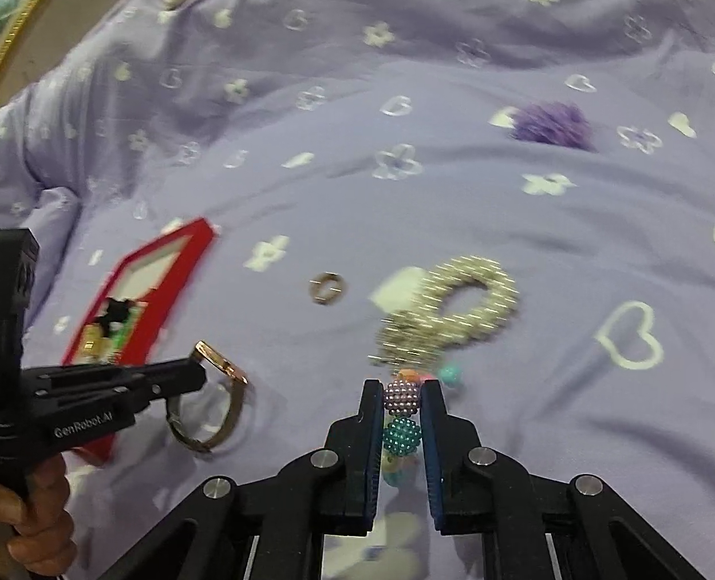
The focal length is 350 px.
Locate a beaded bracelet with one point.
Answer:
[402, 398]

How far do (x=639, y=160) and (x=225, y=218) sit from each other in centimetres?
43.9

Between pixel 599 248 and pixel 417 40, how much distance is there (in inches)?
15.78

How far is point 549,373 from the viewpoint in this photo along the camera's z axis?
139mm

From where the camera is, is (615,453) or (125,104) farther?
(125,104)

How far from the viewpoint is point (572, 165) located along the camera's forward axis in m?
0.226

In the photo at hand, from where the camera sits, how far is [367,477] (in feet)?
0.235

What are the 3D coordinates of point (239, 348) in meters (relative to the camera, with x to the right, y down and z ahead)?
(-0.086, 0.041, 0.242)

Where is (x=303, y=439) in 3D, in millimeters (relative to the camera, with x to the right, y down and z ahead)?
(-30, 78, 171)

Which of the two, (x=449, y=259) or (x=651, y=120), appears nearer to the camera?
(x=449, y=259)

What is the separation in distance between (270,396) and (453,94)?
385 mm

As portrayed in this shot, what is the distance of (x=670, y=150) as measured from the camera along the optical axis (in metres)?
0.208

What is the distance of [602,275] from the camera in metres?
0.164

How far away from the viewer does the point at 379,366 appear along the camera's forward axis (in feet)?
0.617

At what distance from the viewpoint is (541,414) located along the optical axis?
125mm

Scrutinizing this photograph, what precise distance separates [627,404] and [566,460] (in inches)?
1.41

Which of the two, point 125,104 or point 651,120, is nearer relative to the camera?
point 651,120

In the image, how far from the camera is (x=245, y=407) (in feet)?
0.661
